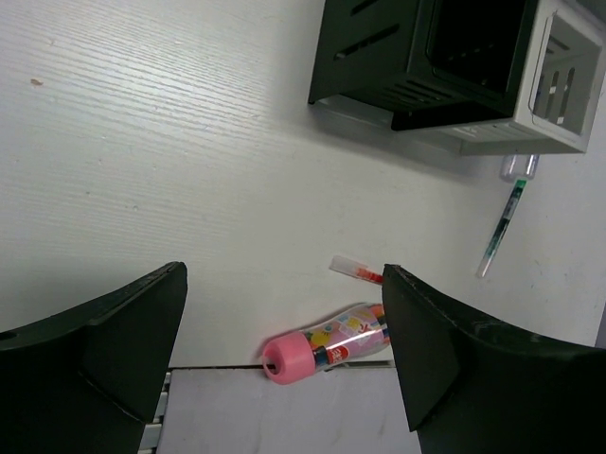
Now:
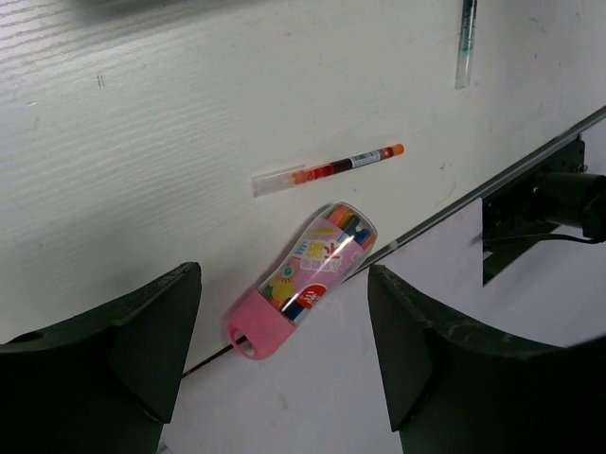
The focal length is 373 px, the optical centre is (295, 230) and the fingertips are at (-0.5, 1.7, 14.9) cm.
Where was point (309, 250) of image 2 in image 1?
[348, 321]
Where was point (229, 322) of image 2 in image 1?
[268, 344]
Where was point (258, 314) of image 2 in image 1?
[296, 346]
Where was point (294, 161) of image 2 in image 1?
[363, 260]
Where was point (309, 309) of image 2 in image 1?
[327, 365]
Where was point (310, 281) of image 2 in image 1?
[341, 343]
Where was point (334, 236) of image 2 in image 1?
[369, 321]
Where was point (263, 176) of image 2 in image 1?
[342, 258]
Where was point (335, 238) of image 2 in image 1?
[370, 322]
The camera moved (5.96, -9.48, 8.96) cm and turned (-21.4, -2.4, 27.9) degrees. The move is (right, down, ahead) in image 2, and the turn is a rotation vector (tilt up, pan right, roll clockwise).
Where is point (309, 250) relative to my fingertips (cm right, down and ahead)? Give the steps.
Match in image 1: (348, 321)
Lens distortion: small
Corrected for the turn = (348, 321) rotated by (21.4, 2.4, -27.9) degrees = (366, 146)
Disparity in y = 146 - 250 = -104 px
Pixels from centre = 146 - 230 = -84 px
Depth = (focal length × move down - pixels from centre × move ahead) / disparity = (373 × (-9.48) - (-84) × 8.96) / (-104) = (-3536.04 - (-752.64)) / (-104) = -2783.4 / (-104) = 26.8 cm
Right of the camera = (x - centre x) × depth / focal length = (309 - 295) × 26.8 / 373 = 1.0 cm
Down from the camera = (y - centre y) × depth / focal length = (250 - 230) × 26.8 / 373 = 1.4 cm
Offset = (right, down, depth) - fingertips = (1.0, 1.4, 26.8) - (-0.5, 1.7, 14.9) = (1.5, -0.3, 11.9) cm
Is that point where the fingertips would close? no
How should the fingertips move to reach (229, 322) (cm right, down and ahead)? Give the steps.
Match in image 1: (268, 344)
Lens distortion: small
Corrected for the turn = (268, 344) rotated by (21.4, 2.4, -27.9) degrees = (305, 202)
Disparity in y = 202 - 322 = -120 px
Pixels from centre = 202 - 230 = -28 px
Depth = (focal length × move down - pixels from centre × move ahead) / disparity = (373 × (-9.48) - (-28) × 8.96) / (-120) = (-3536.04 - (-250.88)) / (-120) = -3285.16 / (-120) = 27.4 cm
Right of the camera = (x - centre x) × depth / focal length = (229 - 295) × 27.4 / 373 = -4.8 cm
Down from the camera = (y - centre y) × depth / focal length = (322 - 230) × 27.4 / 373 = 6.8 cm
Offset = (right, down, depth) - fingertips = (-4.8, 6.8, 27.4) - (-0.5, 1.7, 14.9) = (-4.3, 5.1, 12.5) cm
Is that point where the fingertips would close? no
